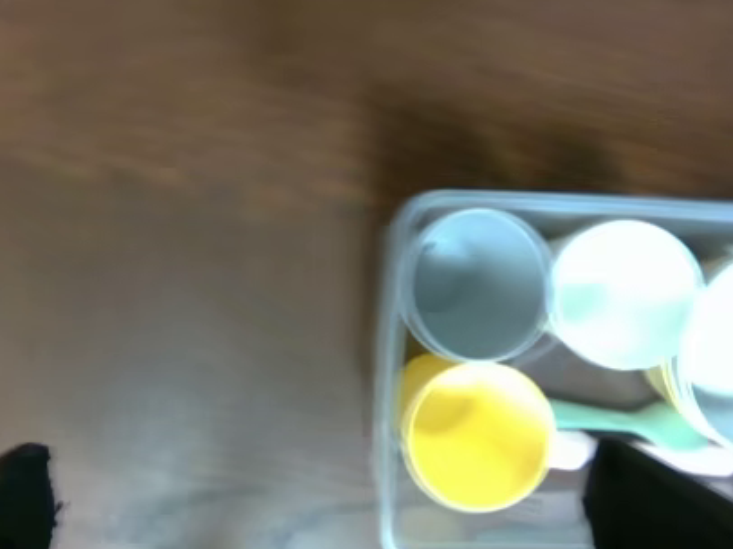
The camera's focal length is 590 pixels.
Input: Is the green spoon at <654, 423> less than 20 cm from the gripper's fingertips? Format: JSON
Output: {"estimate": false}
